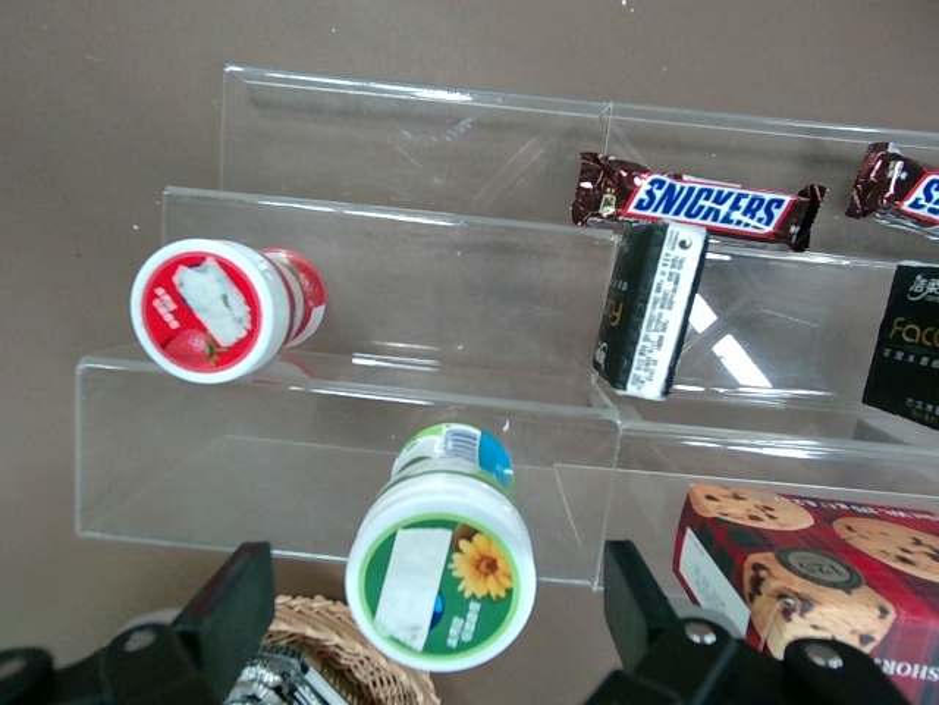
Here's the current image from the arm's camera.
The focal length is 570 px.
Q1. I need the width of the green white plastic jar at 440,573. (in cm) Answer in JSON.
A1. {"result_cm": 5.3}

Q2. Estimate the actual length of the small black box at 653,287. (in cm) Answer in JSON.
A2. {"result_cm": 7.4}

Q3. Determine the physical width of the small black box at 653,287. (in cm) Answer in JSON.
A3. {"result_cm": 3.8}

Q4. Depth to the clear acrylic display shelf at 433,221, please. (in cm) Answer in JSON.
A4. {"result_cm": 35.9}

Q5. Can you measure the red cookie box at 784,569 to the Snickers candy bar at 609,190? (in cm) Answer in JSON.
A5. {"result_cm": 22.7}

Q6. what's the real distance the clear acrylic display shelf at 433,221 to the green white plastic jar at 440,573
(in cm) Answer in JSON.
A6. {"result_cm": 24.9}

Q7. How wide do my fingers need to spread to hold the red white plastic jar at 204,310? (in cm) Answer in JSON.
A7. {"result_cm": 5.1}

